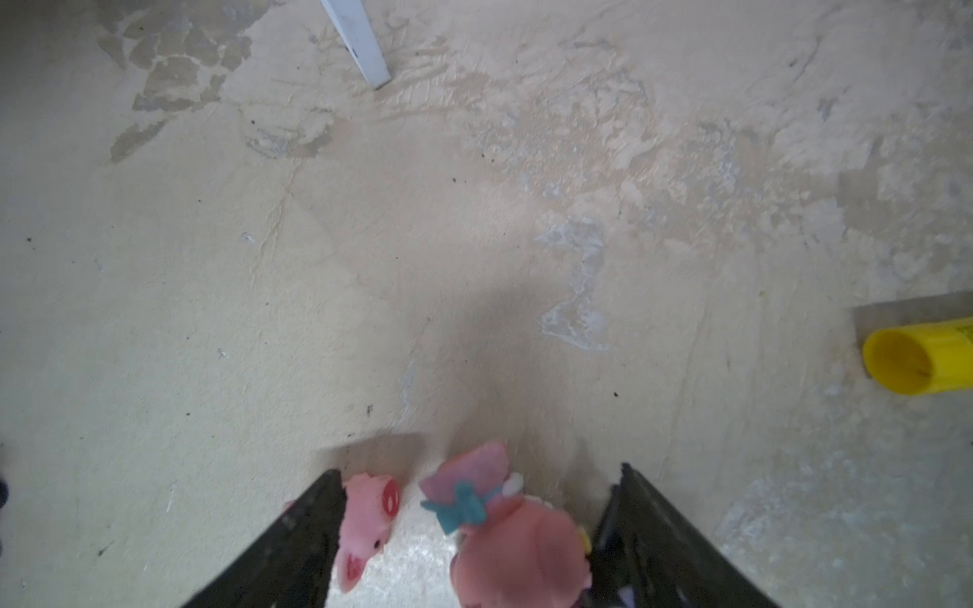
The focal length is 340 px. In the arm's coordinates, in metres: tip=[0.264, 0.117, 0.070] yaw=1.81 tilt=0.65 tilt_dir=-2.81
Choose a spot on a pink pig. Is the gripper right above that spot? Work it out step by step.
Pink pig: at (518, 564)
Where the gripper would land: (484, 460)
Gap right in the picture: about 0.011 m
Gap up in the picture: about -0.027 m
Picture right, in the arm's axes = (cos(yaw), sin(yaw)) = (cos(1.81), sin(1.81)) = (-0.237, 0.972)
Picture up, in the arm's axes = (-sin(yaw), cos(yaw)) = (-0.972, -0.237)
Move = gap right * picture right + gap up * picture up = 0.011 * (-0.237, 0.972) + (-0.027) * (-0.972, -0.237) = (0.024, 0.017) m
Target = tip + move = (0.264, 0.117) + (0.024, 0.017) = (0.288, 0.134) m
Distance to move = sqrt(0.024^2 + 0.017^2) = 0.029 m
Lined up (within 0.02 m)? 0.029 >= 0.02, so no
